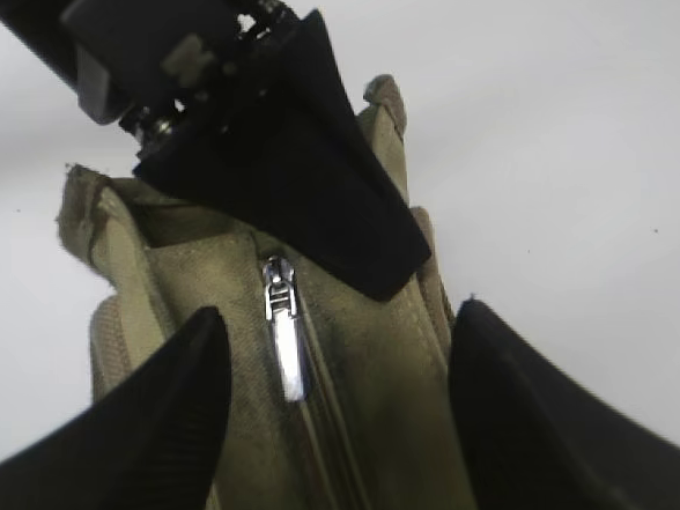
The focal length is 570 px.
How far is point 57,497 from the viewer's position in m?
0.062

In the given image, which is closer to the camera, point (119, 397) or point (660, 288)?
point (119, 397)

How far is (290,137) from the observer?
0.470 feet

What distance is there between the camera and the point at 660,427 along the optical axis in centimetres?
33.6

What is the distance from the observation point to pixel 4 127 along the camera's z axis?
410 millimetres

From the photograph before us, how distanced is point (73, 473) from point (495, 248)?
0.330 m

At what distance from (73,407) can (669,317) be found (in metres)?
0.365

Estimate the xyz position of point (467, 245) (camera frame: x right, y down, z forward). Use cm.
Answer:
(8.4, -0.6, 37.0)

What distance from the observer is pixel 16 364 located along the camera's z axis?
1.155 ft

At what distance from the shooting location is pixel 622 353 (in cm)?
34.6

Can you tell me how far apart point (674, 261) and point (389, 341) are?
0.910ft

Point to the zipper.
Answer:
(323, 441)

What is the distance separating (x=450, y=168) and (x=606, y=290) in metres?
0.127

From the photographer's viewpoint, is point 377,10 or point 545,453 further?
point 377,10

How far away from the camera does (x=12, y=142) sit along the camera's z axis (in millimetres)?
406

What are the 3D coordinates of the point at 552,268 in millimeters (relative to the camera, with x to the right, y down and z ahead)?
(136, 9, 363)

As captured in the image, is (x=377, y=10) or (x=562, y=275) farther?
(x=377, y=10)

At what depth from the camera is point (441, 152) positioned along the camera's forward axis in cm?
39.5
